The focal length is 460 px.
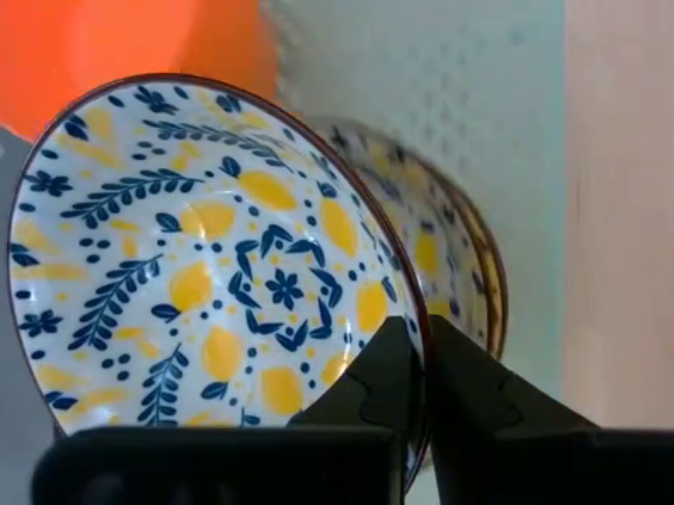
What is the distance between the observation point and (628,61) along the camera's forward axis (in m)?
0.313

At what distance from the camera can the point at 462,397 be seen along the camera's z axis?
66mm

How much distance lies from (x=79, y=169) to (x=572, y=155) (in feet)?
1.048

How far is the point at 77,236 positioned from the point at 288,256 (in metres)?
0.065

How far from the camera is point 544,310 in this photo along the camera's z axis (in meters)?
0.336

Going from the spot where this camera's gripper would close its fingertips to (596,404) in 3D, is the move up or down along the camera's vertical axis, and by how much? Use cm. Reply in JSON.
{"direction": "down", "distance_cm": 9.4}

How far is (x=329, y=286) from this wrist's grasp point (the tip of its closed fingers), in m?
0.035

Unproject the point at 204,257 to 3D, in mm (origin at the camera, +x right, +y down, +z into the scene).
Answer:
(-42, 2, 151)

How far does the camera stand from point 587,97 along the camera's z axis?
0.323 metres

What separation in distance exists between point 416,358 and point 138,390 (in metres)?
0.105

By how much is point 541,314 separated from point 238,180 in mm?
283

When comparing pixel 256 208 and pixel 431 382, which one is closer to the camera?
pixel 431 382

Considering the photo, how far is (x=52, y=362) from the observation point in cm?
14.5

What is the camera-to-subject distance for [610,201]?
0.318m

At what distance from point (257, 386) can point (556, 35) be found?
336mm

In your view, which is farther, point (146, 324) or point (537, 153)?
point (537, 153)

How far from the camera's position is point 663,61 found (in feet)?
0.998

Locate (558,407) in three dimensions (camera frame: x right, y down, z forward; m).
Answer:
(0.031, 0.022, 0.061)

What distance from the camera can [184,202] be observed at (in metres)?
0.145

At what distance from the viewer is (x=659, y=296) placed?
0.306 meters

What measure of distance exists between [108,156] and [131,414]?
80mm

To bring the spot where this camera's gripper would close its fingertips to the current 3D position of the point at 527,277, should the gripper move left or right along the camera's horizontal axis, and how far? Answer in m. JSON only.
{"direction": "right", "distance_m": 0.128}

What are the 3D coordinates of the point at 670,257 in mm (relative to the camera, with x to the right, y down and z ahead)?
(238, 3, 303)

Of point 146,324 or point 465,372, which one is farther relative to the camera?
point 146,324

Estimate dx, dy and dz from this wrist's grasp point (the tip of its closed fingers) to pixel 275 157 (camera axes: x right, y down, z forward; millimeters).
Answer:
(-35, -45, 14)

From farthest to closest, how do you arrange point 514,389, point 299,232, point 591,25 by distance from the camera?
point 591,25
point 299,232
point 514,389

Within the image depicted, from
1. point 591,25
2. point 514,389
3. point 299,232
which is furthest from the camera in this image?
point 591,25
